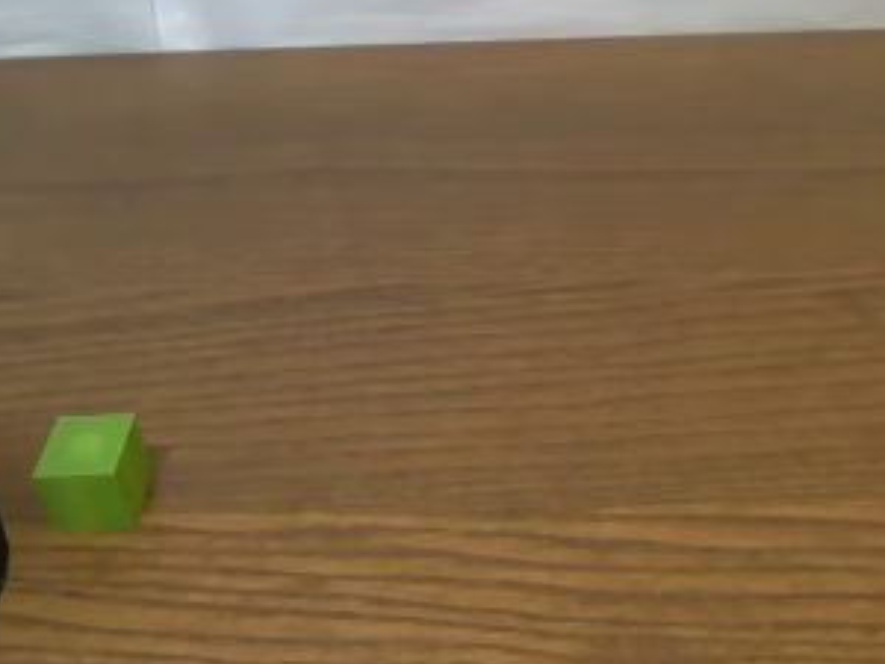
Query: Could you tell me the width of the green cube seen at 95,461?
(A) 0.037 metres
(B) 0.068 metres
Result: A
